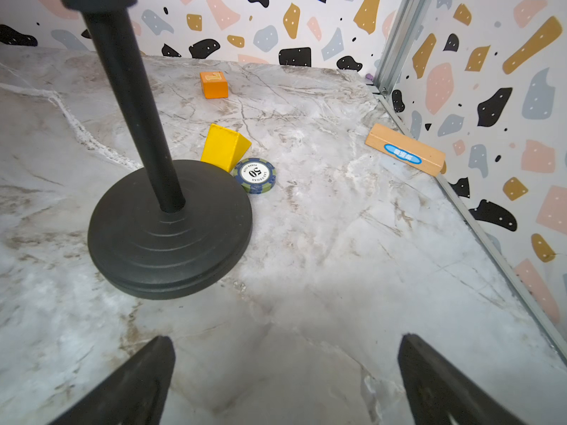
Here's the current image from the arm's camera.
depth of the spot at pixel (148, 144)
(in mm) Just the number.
128
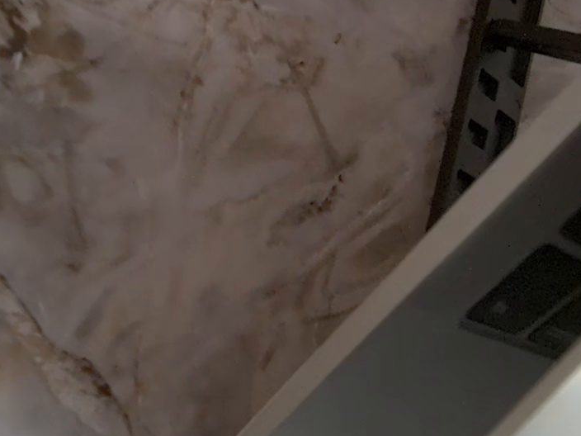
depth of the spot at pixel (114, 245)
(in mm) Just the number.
131
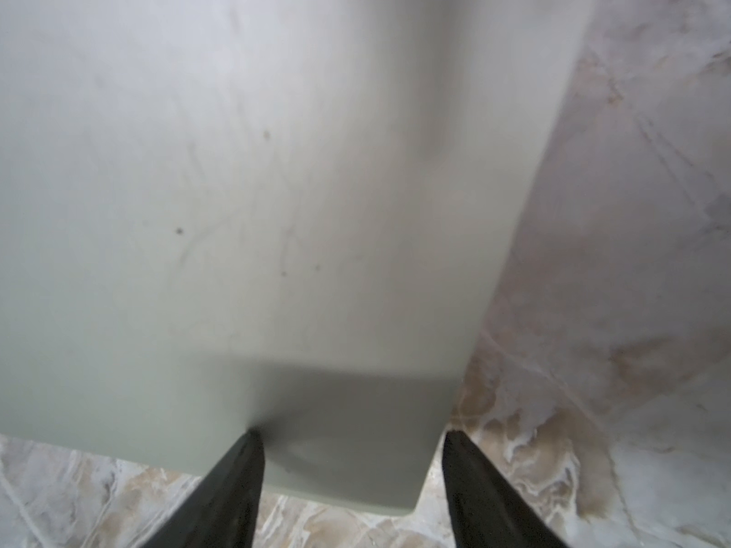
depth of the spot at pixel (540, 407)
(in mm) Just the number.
139
